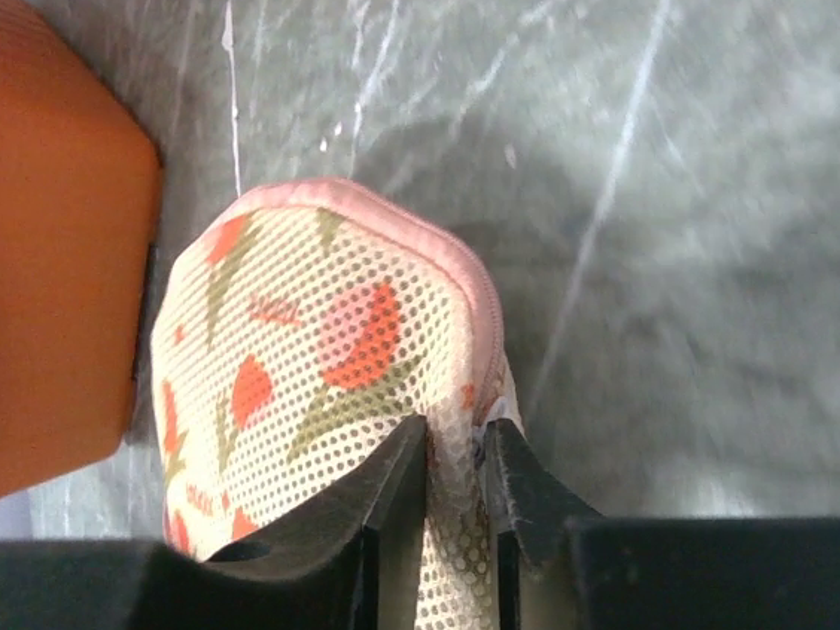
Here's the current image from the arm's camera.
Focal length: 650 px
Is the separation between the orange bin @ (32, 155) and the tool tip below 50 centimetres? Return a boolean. true
